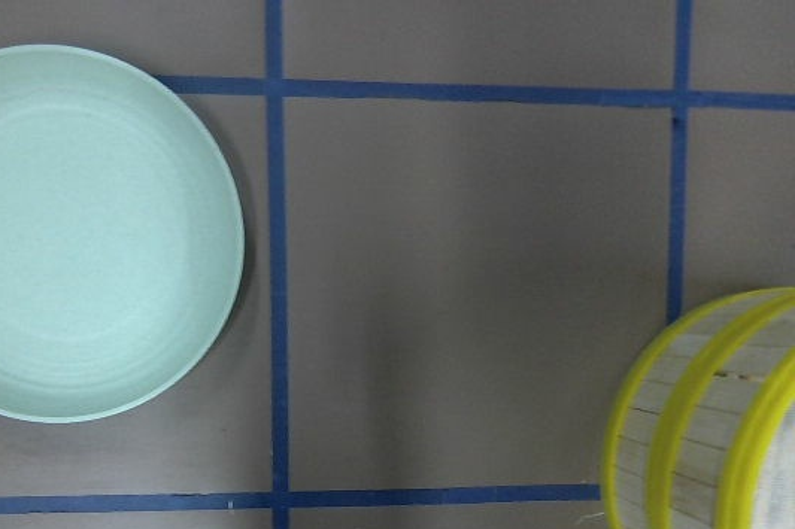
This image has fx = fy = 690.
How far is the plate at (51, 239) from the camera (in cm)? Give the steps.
True size ≈ 19.8 cm
Edges: (49, 45), (49, 420)
Size in the image = 420 - 45 = 375 px
Distance = focal length * true size / size in the image = 690 * 19.8 / 375 = 36.4 cm
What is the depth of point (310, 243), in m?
0.404
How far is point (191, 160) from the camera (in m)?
0.382
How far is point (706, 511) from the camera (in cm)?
32.0
